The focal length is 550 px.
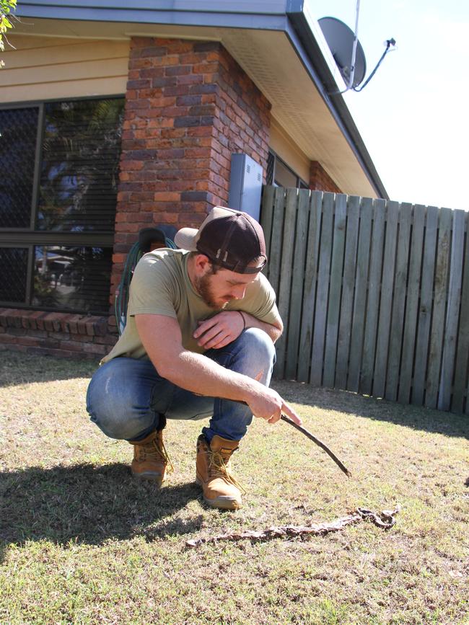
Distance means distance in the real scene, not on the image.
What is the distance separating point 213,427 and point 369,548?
2.56ft

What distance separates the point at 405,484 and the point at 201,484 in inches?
39.8

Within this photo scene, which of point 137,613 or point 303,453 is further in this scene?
point 303,453

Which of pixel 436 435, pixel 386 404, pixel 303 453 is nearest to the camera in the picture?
pixel 303 453

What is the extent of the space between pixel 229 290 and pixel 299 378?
10.9ft

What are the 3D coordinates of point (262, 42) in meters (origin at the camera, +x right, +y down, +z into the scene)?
(0.24, -2.32, 4.69)

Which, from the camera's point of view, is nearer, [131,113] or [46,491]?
[46,491]

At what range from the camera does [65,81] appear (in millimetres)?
5680

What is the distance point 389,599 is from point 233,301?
4.15 feet

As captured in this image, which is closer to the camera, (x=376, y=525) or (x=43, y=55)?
(x=376, y=525)

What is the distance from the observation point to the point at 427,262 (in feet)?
16.4

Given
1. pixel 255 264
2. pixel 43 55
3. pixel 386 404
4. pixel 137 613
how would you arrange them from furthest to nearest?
pixel 43 55 > pixel 386 404 > pixel 255 264 > pixel 137 613

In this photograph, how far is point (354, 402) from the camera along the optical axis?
4668 millimetres

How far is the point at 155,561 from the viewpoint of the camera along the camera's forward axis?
5.67ft

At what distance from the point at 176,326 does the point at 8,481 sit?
3.19ft

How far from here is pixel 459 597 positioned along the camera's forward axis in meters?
1.67

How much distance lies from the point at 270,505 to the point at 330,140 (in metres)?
6.20

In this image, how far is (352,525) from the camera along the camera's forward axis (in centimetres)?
211

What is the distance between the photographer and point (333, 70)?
5438 millimetres

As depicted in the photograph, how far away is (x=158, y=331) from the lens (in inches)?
77.7

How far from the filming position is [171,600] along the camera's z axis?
1538 millimetres

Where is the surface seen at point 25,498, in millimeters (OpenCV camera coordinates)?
(-797, 710, 2088)

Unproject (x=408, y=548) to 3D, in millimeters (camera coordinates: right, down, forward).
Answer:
(625, 846, 1964)
